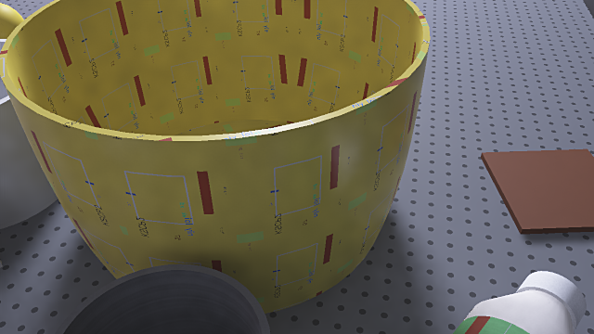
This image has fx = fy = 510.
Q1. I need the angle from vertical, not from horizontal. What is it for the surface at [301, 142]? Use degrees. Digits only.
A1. 0

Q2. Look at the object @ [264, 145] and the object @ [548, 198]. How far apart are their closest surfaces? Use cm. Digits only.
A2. 7.9

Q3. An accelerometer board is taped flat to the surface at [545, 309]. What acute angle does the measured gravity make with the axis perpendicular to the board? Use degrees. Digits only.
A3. 28

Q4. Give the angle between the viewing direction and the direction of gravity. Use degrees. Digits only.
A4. 51

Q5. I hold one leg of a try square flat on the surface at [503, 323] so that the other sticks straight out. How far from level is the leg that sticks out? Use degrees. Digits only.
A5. 72

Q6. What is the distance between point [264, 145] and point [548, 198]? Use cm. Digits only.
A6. 23.9

